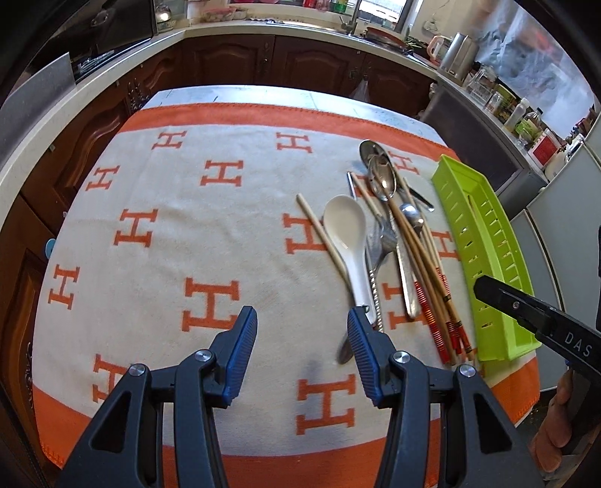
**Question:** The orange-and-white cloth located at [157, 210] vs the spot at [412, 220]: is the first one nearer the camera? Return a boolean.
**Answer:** true

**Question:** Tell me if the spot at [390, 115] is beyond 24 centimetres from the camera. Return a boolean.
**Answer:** true

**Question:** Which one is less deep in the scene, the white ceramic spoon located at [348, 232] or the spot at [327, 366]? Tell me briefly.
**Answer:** Going with the spot at [327, 366].

